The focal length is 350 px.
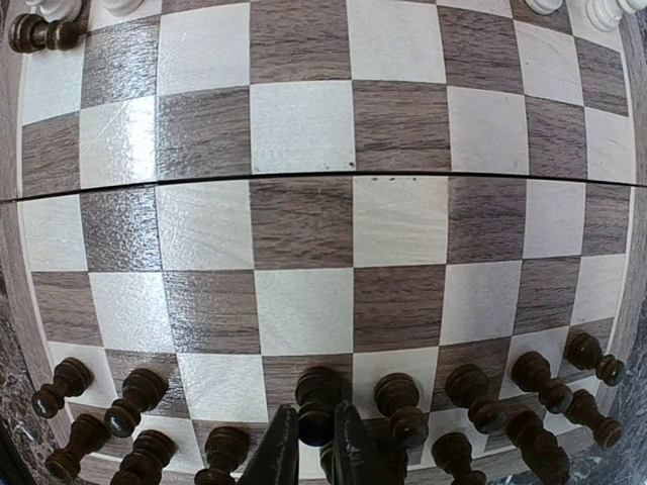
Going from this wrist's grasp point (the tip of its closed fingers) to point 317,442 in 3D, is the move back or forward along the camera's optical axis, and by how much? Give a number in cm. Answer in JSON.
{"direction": "back", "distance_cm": 2.2}

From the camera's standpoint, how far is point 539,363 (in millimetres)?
108

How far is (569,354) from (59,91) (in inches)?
8.86

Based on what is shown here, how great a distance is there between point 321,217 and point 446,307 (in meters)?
0.052

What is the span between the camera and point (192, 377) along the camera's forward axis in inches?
4.42

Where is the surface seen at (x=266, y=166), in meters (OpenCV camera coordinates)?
(-0.014, -0.023, 0.100)

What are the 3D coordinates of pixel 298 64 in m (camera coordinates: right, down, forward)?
(-0.005, -0.054, 0.095)

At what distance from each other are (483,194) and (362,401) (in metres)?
0.083

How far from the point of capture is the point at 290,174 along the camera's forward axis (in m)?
0.101

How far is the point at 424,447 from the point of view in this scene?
121mm

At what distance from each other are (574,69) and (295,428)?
15.4cm

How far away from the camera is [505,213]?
10.4 centimetres

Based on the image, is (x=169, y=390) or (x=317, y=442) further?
(x=169, y=390)

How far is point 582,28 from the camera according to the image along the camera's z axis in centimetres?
9.2

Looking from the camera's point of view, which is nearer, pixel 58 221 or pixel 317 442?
pixel 317 442

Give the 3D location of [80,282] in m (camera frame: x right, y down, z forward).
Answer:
(-0.084, 0.014, 0.105)

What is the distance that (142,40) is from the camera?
0.301 ft

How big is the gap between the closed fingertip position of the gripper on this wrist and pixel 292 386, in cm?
2.1

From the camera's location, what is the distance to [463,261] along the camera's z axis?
0.350ft

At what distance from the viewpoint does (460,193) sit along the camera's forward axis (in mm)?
103

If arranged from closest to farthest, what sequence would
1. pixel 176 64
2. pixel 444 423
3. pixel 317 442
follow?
pixel 317 442 → pixel 176 64 → pixel 444 423

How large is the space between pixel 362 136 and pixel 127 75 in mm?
79

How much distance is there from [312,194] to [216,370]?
0.068 metres

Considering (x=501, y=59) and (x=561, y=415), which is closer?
(x=501, y=59)

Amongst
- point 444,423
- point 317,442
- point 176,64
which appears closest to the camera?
point 317,442

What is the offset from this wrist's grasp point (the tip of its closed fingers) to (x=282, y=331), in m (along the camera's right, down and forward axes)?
(-0.011, -0.023, 0.016)

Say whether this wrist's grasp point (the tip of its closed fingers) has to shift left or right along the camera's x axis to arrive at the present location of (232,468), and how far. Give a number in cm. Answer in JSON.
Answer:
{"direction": "left", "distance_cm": 2.9}
